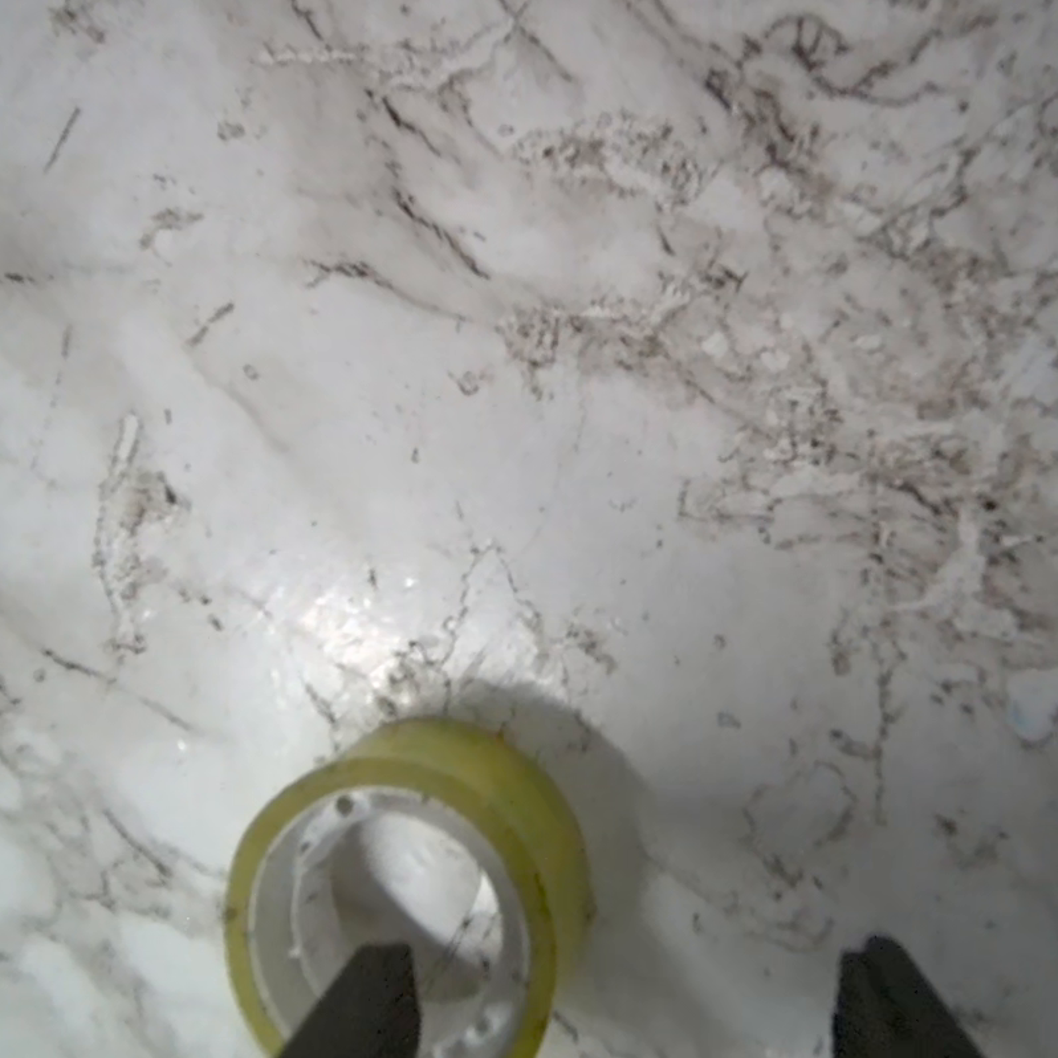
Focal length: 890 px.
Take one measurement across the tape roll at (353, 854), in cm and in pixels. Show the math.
Actual size ≈ 4.1 cm
Opposite edges: (254, 820), (554, 994)
Size in the image = √((554 - 254)² + (994 - 820)²) = 347 px
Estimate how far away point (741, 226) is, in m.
0.12
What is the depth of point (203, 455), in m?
0.13
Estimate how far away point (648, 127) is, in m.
0.12
